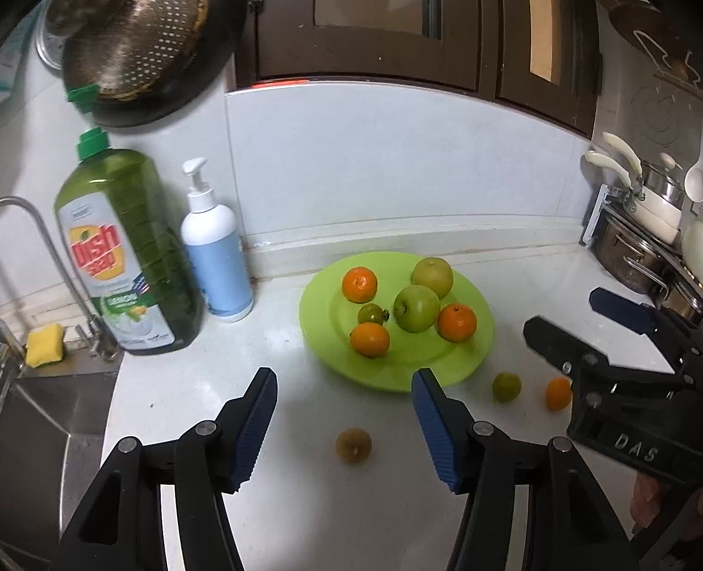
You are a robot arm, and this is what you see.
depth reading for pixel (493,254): 0.45 m
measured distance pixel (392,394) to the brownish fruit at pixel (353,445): 0.07 m
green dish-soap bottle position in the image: (125,255)
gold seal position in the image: Not in frame
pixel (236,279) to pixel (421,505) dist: 0.28 m
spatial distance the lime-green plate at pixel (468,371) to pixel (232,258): 0.26 m
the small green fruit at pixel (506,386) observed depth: 0.23 m
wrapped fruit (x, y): Not in view
